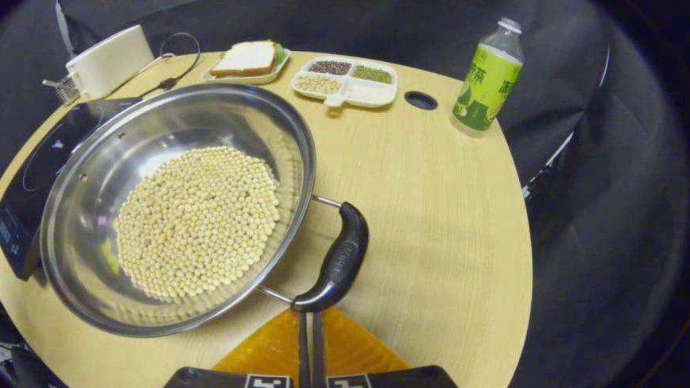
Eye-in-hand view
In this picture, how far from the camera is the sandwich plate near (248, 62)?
37.6 centimetres
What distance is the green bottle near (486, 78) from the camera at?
25.9 centimetres
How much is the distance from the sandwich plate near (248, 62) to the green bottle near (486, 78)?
38.1 centimetres
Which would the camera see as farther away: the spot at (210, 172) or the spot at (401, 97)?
the spot at (401, 97)
